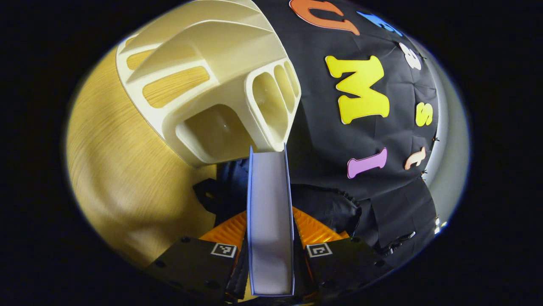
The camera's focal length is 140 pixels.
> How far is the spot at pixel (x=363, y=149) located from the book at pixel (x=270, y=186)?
682 millimetres.
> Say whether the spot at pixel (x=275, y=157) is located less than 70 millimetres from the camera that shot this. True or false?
False.
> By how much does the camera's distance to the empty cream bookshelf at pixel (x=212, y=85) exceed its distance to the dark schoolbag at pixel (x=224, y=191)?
38 millimetres.
